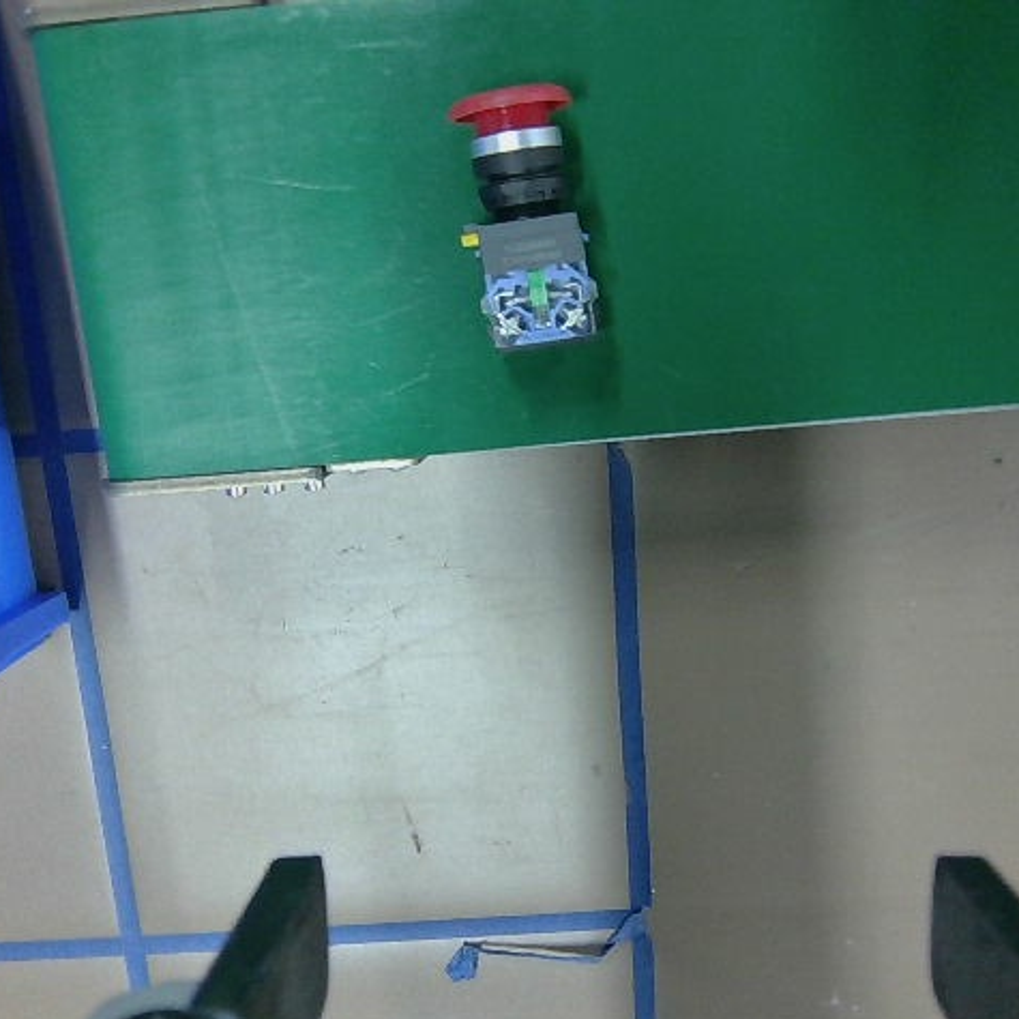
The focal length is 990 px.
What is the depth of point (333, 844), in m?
0.46
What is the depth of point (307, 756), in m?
0.45
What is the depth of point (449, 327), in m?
0.34
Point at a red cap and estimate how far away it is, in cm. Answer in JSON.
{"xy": [505, 108], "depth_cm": 31.7}
